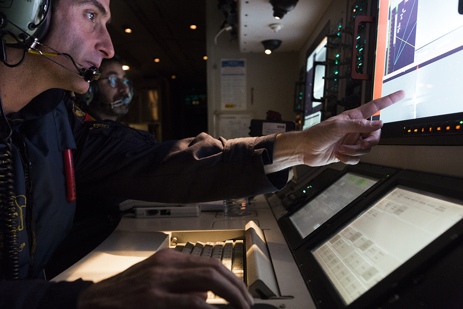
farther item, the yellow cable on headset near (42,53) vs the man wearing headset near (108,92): the man wearing headset
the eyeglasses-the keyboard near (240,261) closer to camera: the keyboard
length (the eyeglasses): 15.2 centimetres
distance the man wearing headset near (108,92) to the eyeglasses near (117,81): 7.4 centimetres
